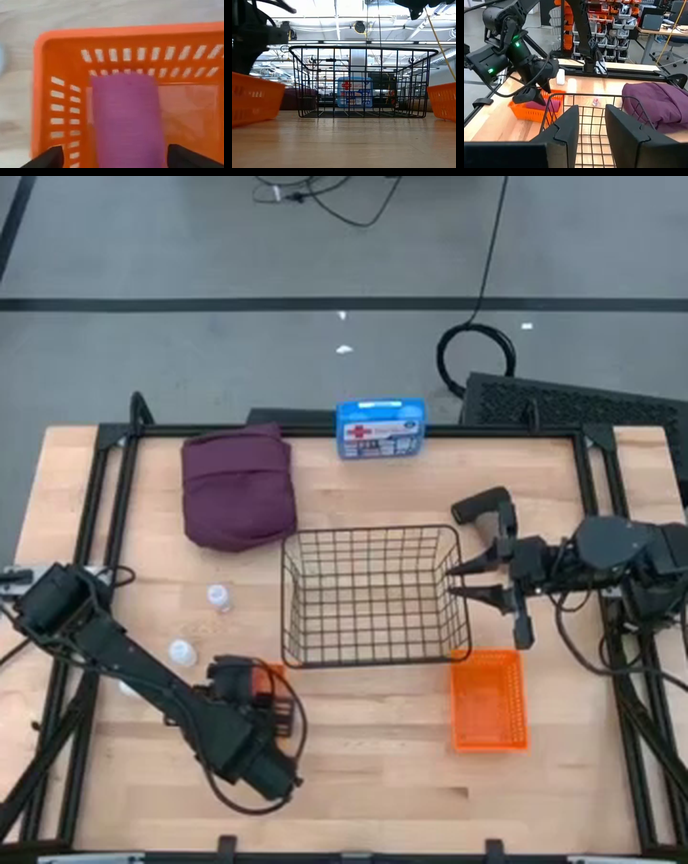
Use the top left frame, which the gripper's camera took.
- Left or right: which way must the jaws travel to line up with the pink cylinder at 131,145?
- Right
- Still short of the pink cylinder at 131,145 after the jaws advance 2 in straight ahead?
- No
